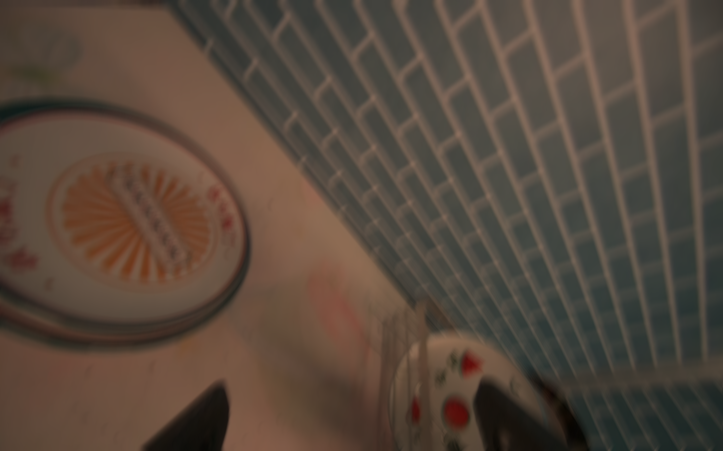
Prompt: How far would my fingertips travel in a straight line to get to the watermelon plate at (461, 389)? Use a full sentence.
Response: Distance from the claw tips to the watermelon plate at (461, 389) is estimated at 37.1 cm.

